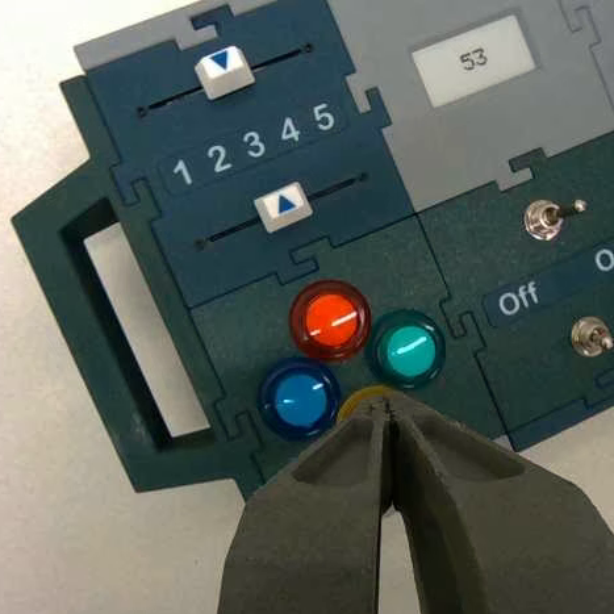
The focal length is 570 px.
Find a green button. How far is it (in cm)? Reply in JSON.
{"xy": [410, 345], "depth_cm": 22.6}
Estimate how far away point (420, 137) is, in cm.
23.4
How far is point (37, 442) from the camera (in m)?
0.30
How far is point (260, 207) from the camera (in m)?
0.22
